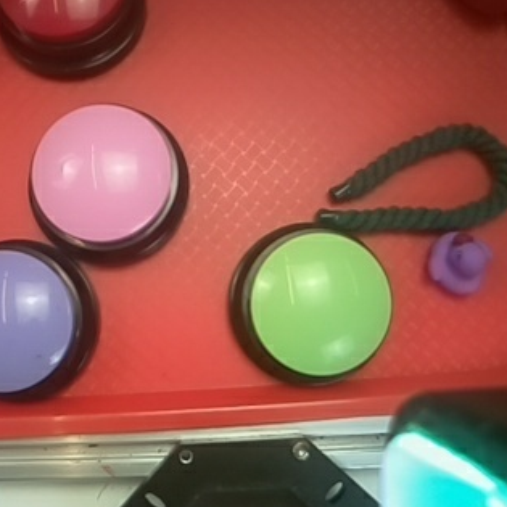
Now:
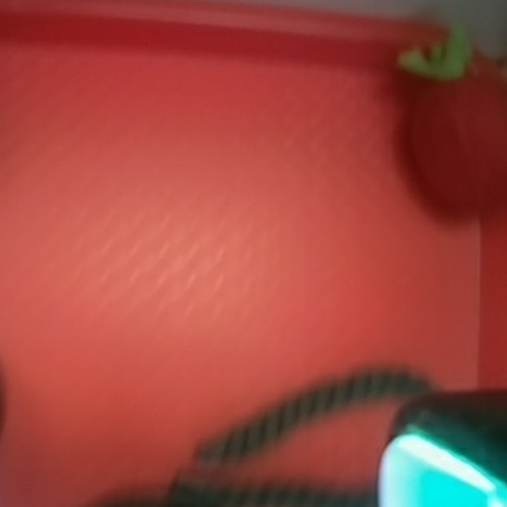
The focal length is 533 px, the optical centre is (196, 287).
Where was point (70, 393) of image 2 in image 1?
[239, 162]
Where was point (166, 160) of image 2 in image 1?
[281, 6]
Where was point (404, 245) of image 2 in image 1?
[453, 46]
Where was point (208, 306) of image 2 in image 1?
[324, 97]
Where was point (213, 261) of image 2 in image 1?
[323, 68]
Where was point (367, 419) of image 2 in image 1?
[449, 160]
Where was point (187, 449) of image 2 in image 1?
[324, 193]
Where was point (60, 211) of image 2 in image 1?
[216, 46]
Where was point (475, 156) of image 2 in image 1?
out of view
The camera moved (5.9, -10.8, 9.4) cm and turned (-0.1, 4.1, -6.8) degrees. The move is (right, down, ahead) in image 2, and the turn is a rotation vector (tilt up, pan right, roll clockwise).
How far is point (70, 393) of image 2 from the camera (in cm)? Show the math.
Same point in image 1: (239, 162)
Lens distortion: small
Corrected for the turn = (239, 162) rotated by (0.1, -4.1, 6.8) degrees = (215, 165)
Disparity in y = 165 - 393 = -228 px
Pixels from centre = 165 - 287 = -122 px
Depth = (focal length * move down - pixels from centre * move ahead) / disparity = (533 * (-10.8) - (-122) * 9.4) / (-228) = (-5756.4 - (-1146.8)) / (-228) = -4609.6 / (-228) = 20.2 cm
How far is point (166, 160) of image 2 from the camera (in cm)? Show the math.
Same point in image 1: (281, 6)
Lens distortion: too large to triangulate
Depth by eye ≈ 21.2 cm
